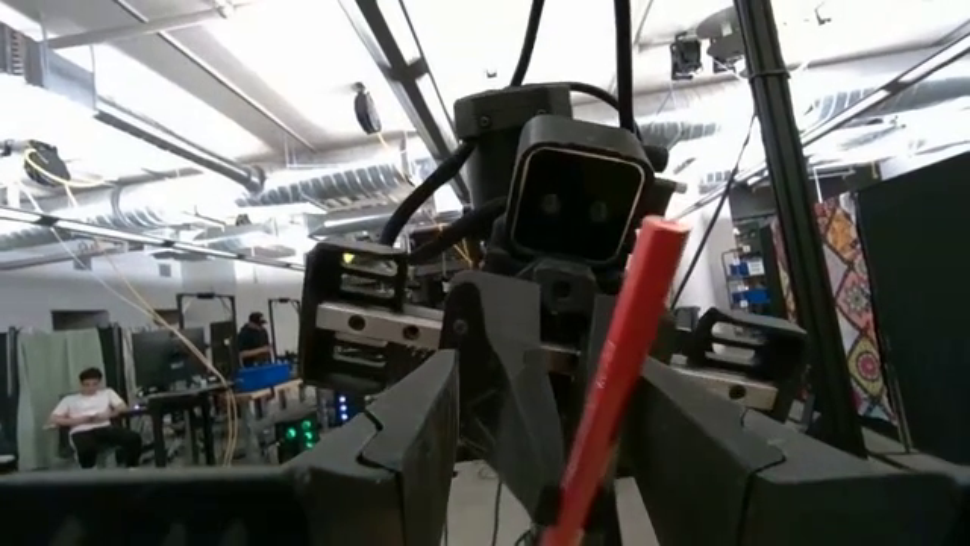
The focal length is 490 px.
Q: Does reaching the red pencil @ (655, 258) mean moving the hand left or right? Reply in plain English.
A: From what I can see, right.
Q: on the wrist cam picture how far up or down is the red pencil from where the fingers aim
Reply in plain English.
A: It's 0.032 meters up.
Q: What is the depth value of the red pencil? Reply in plain English.
A: Maybe 0.077 meters.
